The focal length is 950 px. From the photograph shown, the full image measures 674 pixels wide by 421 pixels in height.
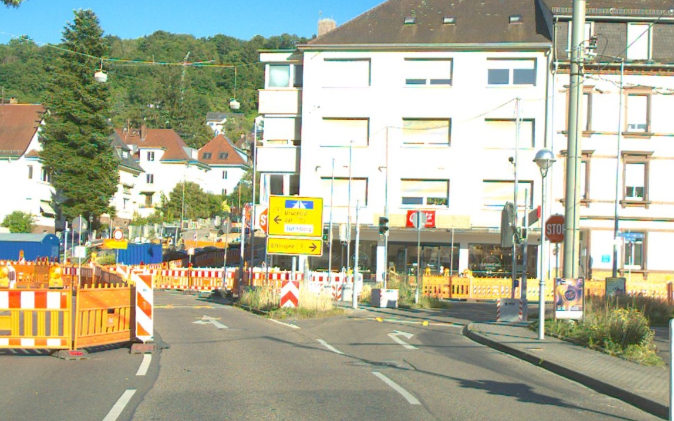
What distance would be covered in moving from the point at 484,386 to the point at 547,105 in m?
37.8

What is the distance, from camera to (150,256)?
5753 centimetres

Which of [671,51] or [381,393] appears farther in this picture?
[671,51]

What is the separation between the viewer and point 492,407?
33.8 feet

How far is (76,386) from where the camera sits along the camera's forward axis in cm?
1150

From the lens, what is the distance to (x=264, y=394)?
35.8 feet

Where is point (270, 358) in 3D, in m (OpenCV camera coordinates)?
(-1.08, 2.29, 15.35)

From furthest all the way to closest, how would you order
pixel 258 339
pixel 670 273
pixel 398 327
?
1. pixel 670 273
2. pixel 398 327
3. pixel 258 339

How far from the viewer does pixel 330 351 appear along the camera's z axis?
16740 millimetres

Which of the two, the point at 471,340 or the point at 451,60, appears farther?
the point at 451,60

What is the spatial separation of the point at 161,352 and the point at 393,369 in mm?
4292

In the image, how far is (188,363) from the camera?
47.1ft

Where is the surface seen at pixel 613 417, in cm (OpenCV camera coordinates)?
(289, 206, 985)

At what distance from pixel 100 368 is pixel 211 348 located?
389 cm

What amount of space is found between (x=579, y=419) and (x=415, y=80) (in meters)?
40.9

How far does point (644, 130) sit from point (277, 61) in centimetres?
1932

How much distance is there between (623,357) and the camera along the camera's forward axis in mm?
15621

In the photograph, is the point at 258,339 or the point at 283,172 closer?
the point at 258,339

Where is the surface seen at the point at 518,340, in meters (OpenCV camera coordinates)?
(3.59, 2.45, 18.70)

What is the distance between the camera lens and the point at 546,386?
1223 centimetres

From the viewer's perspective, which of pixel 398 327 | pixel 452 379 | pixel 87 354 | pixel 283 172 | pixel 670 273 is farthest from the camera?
pixel 283 172

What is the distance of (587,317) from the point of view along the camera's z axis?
850 inches

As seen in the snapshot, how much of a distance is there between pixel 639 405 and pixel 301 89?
41484mm
